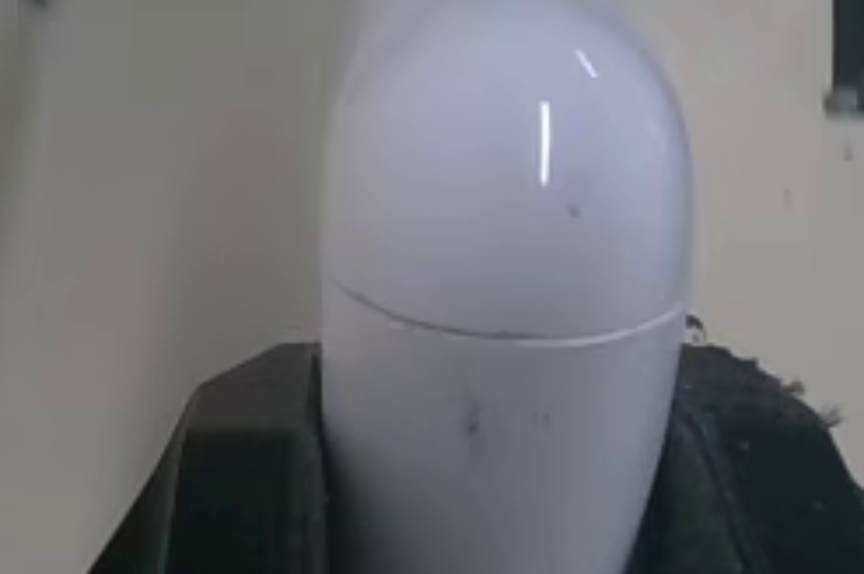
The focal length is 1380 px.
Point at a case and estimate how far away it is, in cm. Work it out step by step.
Location: (505, 313)
Endpoints: (324, 299), (687, 310)
Size in pixels = sqrt((687 - 324)**2 + (310 - 299)**2) = 363 px
True size ~ 1.9 cm
Depth = focal length * true size / size in pixels = 1380 * 1.9 / 363 = 7.2 cm
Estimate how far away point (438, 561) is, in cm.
7.5
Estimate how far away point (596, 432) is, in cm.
7.2
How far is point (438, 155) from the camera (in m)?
0.068
